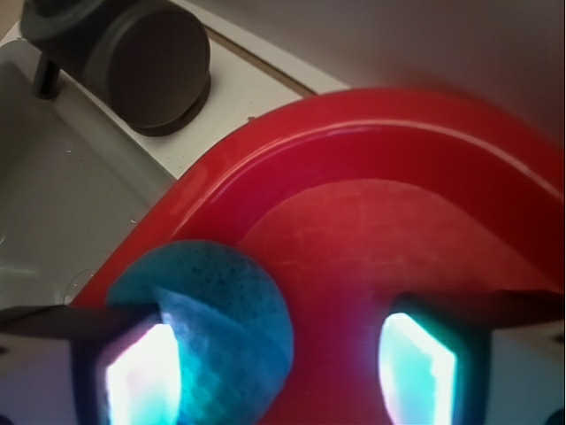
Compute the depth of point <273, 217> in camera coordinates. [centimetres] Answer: 8.5cm
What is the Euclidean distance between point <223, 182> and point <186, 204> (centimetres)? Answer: 1.1cm
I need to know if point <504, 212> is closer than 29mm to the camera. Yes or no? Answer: no
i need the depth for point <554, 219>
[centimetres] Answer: 6.0cm
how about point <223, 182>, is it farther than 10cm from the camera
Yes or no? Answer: no
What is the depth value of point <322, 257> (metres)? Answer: 0.080m
